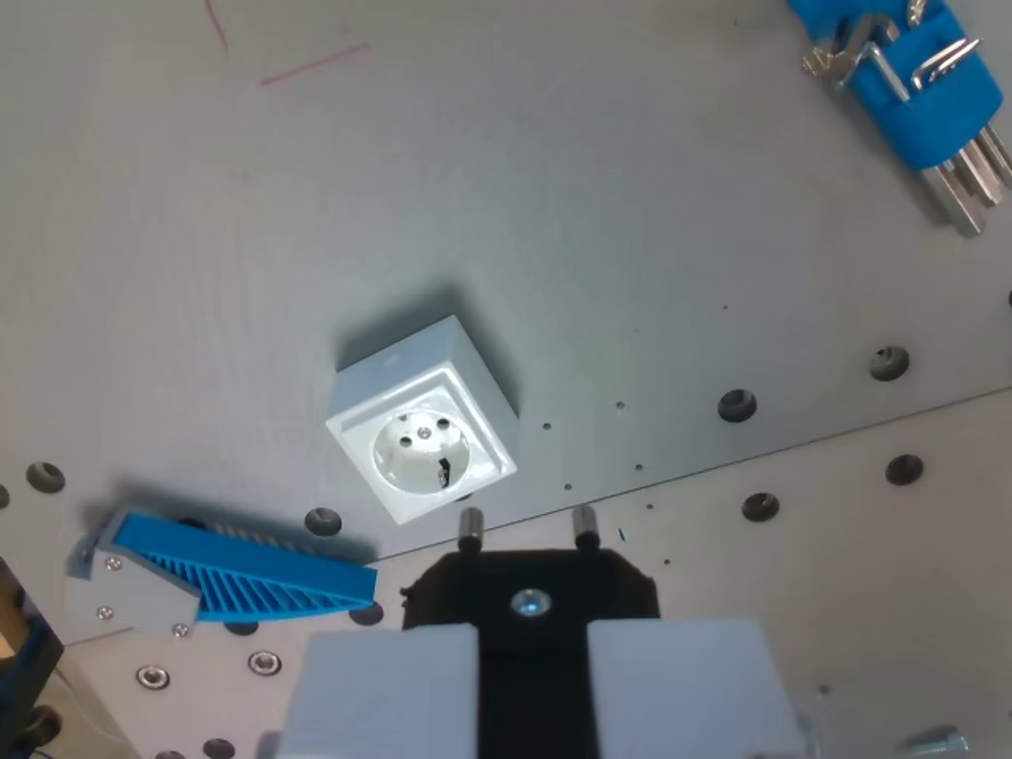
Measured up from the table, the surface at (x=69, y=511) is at 0.0 cm.
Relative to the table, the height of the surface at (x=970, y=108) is 2.2 cm.
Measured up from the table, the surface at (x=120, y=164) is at 0.0 cm.
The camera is 38.9 cm above the table.
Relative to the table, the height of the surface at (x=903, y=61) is 2.0 cm.
